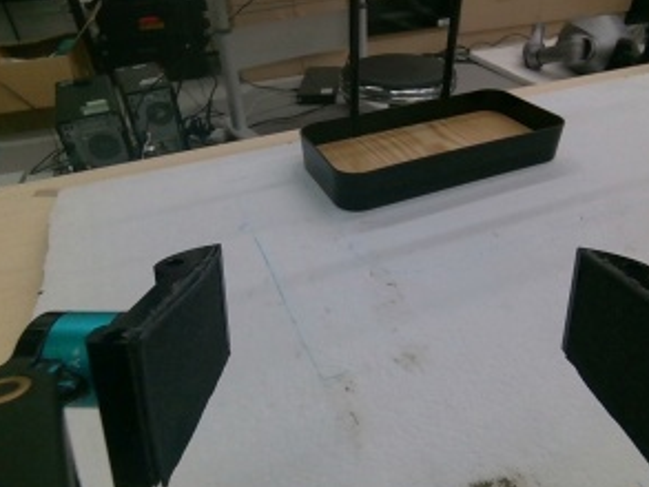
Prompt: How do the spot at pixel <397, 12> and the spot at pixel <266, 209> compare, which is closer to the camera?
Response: spot at pixel <266, 209>

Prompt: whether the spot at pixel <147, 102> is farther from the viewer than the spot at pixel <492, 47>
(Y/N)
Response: N.

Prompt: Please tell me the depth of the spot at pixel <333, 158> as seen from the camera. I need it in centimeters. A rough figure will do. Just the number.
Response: 39

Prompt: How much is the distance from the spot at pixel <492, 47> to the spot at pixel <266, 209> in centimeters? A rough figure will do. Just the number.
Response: 280

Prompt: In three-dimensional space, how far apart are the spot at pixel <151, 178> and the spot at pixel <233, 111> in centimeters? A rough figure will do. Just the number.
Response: 156

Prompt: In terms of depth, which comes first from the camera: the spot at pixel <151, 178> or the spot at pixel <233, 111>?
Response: spot at pixel <151, 178>

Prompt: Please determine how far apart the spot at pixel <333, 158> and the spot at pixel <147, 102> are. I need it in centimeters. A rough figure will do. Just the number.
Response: 139

